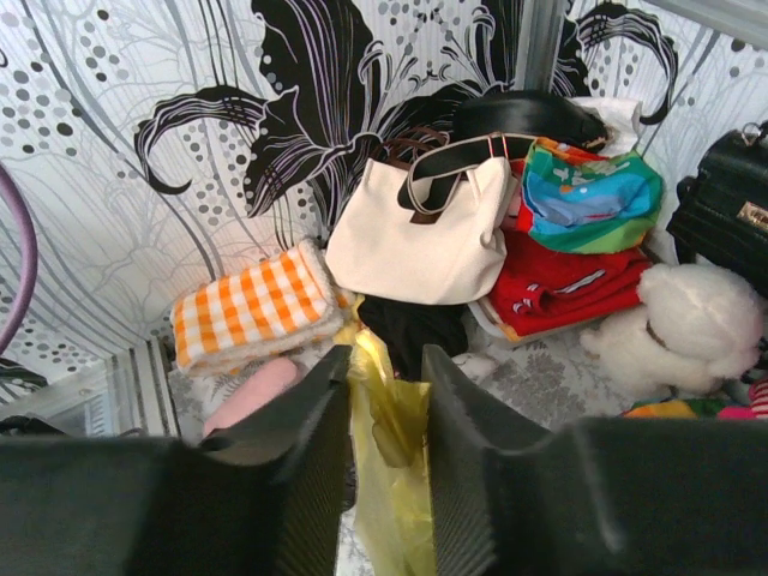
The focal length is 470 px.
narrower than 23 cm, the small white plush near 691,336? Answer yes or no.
yes
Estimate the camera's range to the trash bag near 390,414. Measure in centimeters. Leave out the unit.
12.7
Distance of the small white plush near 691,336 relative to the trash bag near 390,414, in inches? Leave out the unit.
20.2
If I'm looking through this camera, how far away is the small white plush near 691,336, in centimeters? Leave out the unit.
51.2
